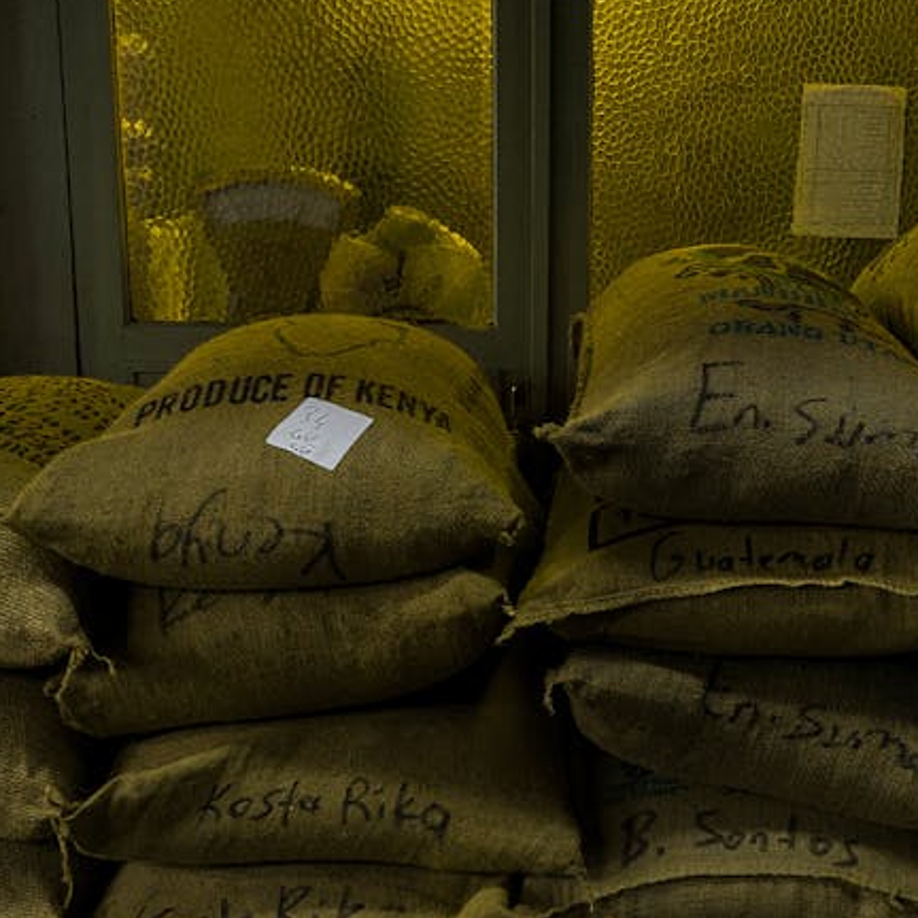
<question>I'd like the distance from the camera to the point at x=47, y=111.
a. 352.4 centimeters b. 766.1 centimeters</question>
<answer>a. 352.4 centimeters</answer>
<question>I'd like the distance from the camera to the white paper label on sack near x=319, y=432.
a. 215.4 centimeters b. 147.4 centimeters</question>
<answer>a. 215.4 centimeters</answer>
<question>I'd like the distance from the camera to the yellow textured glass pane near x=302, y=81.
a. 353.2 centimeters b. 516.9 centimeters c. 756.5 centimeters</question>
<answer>a. 353.2 centimeters</answer>
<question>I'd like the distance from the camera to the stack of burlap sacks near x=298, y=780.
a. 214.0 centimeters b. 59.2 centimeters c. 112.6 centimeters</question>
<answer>a. 214.0 centimeters</answer>
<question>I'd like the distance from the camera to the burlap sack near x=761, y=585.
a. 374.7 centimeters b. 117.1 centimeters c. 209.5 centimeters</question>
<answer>c. 209.5 centimeters</answer>
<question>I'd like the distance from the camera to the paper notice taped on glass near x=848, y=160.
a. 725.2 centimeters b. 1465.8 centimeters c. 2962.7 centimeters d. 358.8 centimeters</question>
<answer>d. 358.8 centimeters</answer>
